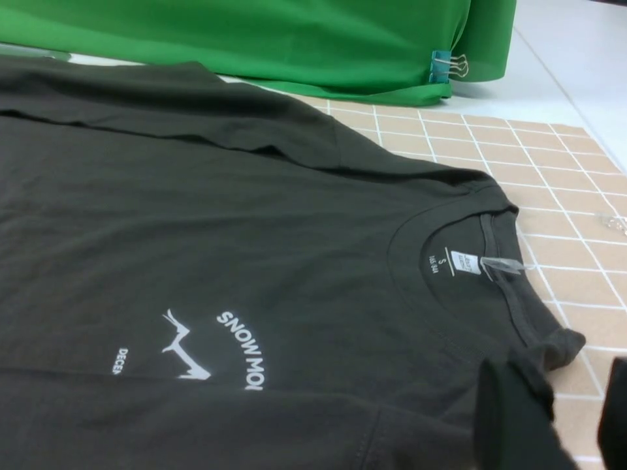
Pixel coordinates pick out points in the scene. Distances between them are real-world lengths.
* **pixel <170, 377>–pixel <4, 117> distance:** 0.329 m
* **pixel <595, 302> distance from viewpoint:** 0.394 m
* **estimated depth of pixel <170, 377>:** 0.308 m
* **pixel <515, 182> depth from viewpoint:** 0.523 m
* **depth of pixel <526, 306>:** 0.380 m
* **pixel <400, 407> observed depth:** 0.307 m
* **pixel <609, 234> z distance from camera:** 0.468 m
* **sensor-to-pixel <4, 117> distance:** 0.518 m
